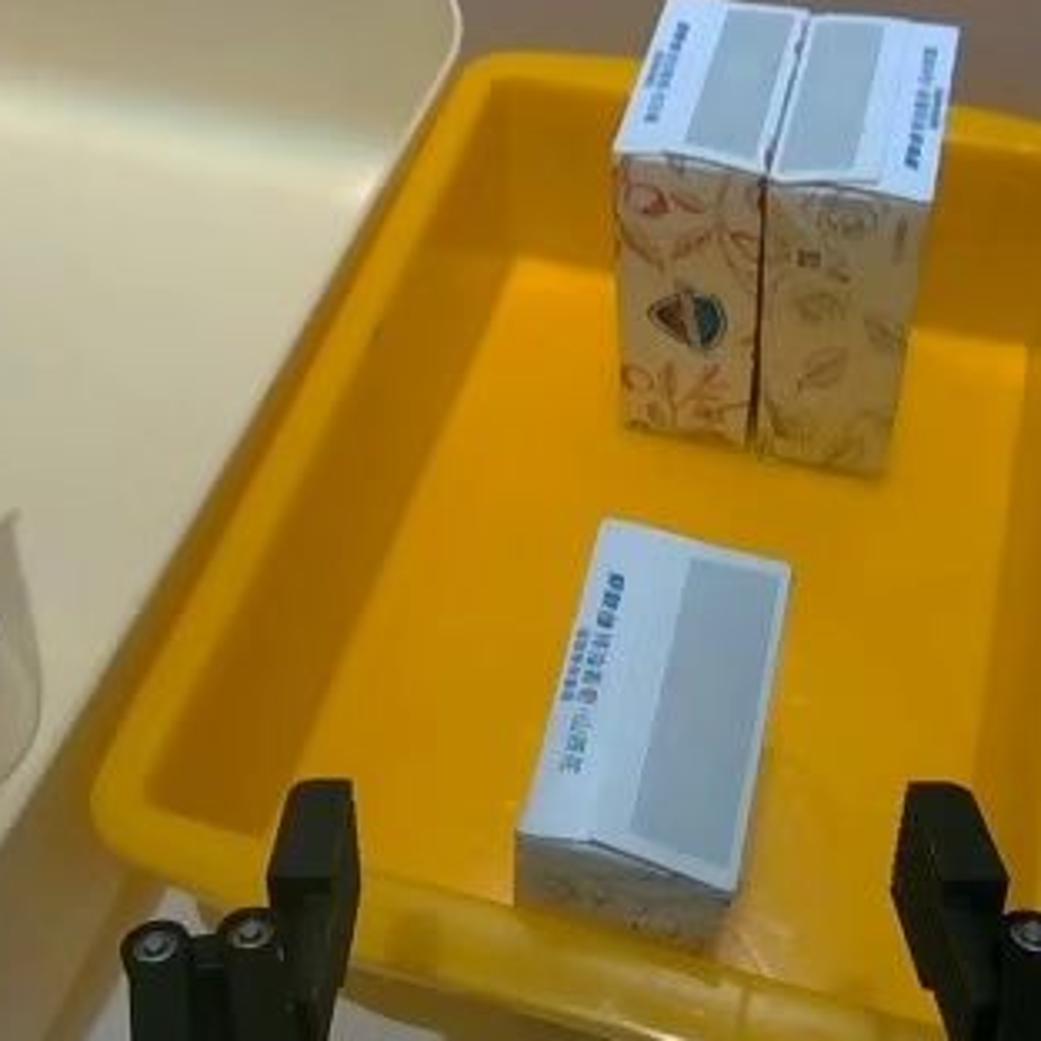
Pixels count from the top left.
What would the cartons at (652,692) measure tip to tip? I need it in centimetres. Answer: About 6.5cm
Judging by the image, how wide do you think the cartons at (652,692) is? I need it in centimetres. Answer: About 3.4cm
